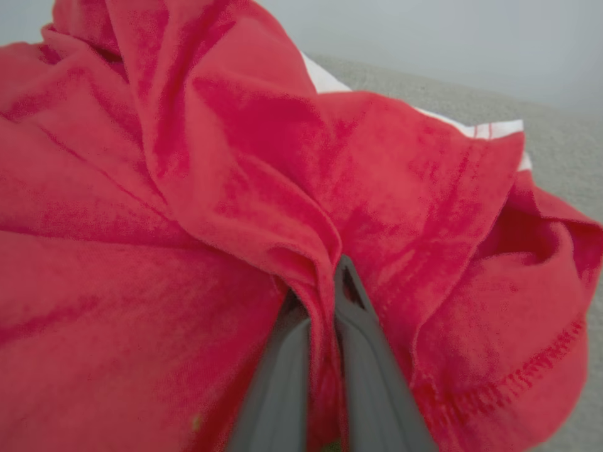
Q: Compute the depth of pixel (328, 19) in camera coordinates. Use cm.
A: 31.1
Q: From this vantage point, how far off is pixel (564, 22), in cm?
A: 26.1
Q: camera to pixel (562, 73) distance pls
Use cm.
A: 29.8
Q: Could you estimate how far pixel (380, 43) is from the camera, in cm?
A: 32.1
